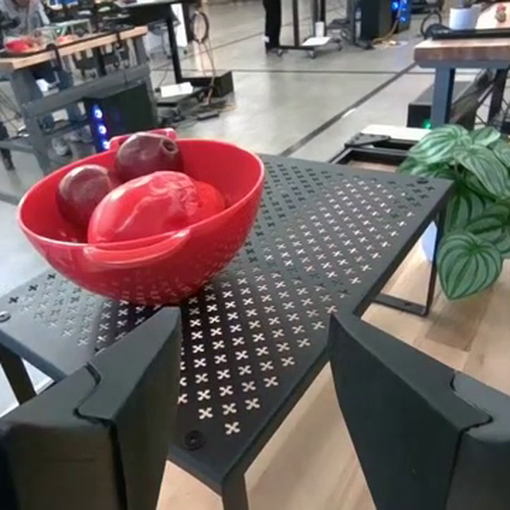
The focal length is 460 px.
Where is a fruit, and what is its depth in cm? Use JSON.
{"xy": [149, 155], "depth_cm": 32.3}
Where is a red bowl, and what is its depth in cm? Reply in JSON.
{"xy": [152, 269], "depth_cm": 23.7}
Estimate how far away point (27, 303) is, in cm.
32.4
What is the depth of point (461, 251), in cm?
40.9
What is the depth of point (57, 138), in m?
3.85
